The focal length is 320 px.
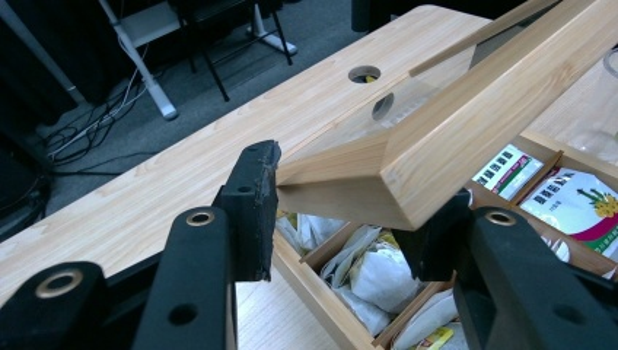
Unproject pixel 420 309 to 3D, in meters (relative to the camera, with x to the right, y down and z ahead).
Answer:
(0.070, 0.085, 0.198)

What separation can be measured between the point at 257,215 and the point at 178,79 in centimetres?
205.5

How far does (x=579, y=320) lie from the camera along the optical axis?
5.0 cm

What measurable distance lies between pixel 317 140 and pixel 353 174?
0.214 metres

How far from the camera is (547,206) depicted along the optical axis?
225 millimetres

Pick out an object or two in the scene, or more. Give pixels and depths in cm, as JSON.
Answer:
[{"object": "hinged lid", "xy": [465, 137], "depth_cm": 7.1}]

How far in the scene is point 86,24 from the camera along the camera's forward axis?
1.688 meters

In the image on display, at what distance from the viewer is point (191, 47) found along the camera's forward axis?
6.617 feet

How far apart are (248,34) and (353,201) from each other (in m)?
2.306

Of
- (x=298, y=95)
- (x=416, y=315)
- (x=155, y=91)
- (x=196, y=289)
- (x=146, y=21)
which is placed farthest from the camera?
(x=155, y=91)

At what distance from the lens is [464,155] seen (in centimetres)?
7.1

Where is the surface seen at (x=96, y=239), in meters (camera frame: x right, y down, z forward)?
(-0.239, 0.073, 0.353)

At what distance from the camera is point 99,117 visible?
170.7 centimetres

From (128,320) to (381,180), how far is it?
0.061m

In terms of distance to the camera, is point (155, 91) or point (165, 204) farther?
point (155, 91)

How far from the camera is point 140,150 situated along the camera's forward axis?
1.505 meters

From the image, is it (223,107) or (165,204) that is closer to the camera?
(165,204)

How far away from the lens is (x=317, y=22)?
7.020ft
